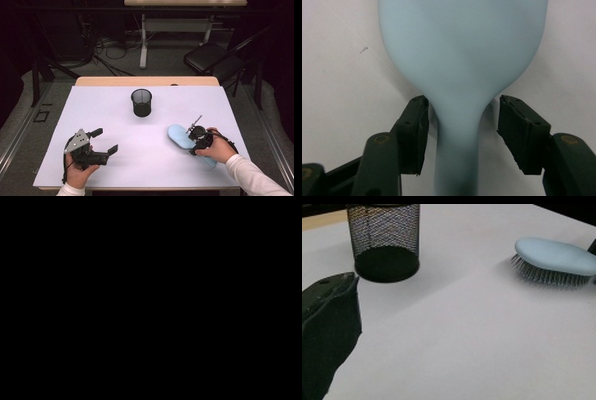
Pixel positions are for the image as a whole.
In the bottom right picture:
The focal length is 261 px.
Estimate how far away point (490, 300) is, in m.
0.311
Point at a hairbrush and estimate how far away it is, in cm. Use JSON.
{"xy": [555, 257], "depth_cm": 33.2}
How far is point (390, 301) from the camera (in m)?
0.289
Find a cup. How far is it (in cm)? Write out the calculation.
Pixel: (382, 229)
Endpoints: (350, 230), (418, 230)
Apparent size = 418 − 350 = 68 px
True size ≈ 7.4 cm
Distance = focal length × true size ÷ apparent size = 261 × 7.4 ÷ 68 = 28.4 cm
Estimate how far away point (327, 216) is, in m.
0.493
